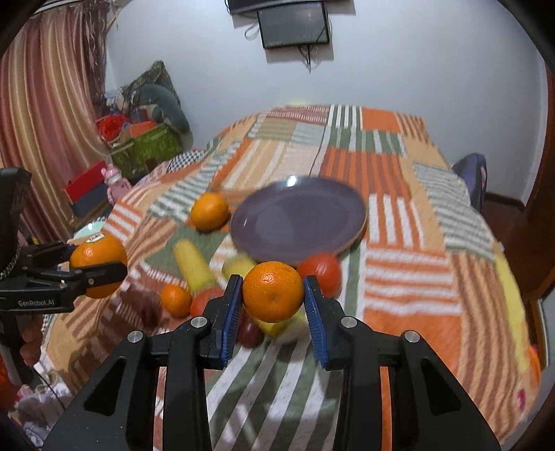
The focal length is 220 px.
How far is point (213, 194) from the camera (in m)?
0.34
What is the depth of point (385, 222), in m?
0.27
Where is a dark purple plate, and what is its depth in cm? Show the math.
Position in the image: (295, 218)
Edge pixels: (232, 237), (363, 202)
Span in pixels = √((363 − 232)² + (237 − 202)²) = 136 px
Real span ≈ 18.9 cm
Depth = focal length × real span / span in pixels = 220 × 18.9 / 136 = 30.6 cm
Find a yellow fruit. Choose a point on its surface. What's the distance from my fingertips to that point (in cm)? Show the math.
Where the fingertips would meet: at (272, 289), depth ≈ 12.9 cm
Yellow fruit: at (208, 215), depth ≈ 31.9 cm
Ahead = object depth − fingertip depth = 31.9 − 12.9 = 19.0 cm
Right of the fingertips ≈ -9.6 cm
Down from the fingertips ≈ -5.9 cm
Distance = √(ahead² + right² + down²) = √(19.0² + (-9.6)² + (-5.9)²) = 22.1 cm
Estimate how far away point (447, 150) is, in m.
1.02
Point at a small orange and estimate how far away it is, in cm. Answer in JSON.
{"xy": [272, 287], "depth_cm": 10.1}
